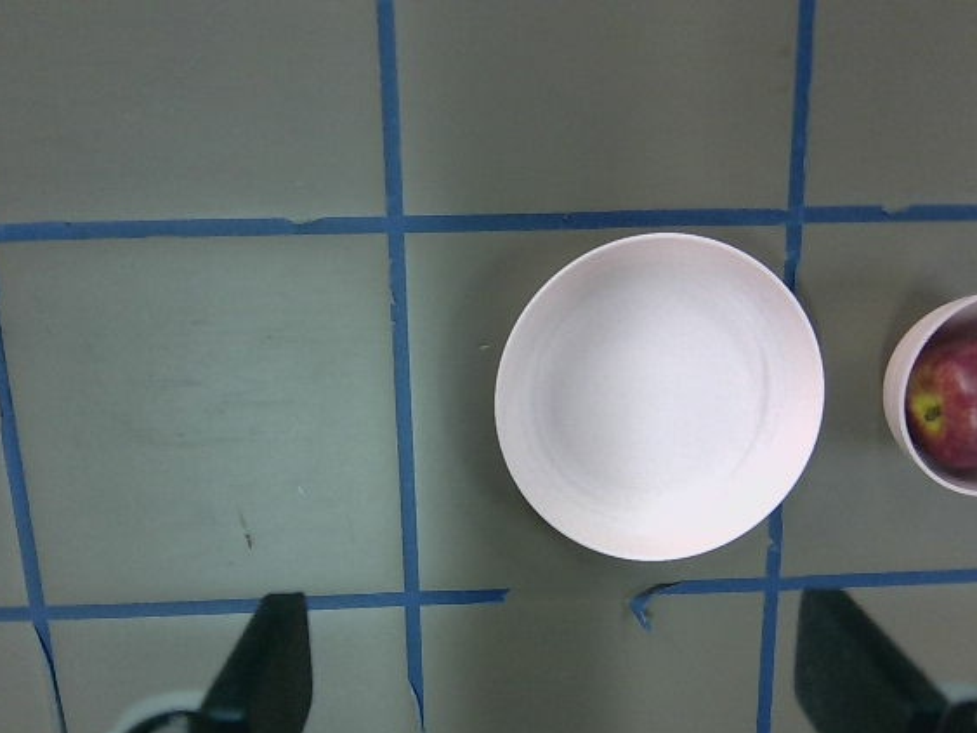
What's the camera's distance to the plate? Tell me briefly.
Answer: The distance between the lens and the plate is 49.7 centimeters.
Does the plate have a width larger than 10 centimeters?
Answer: yes
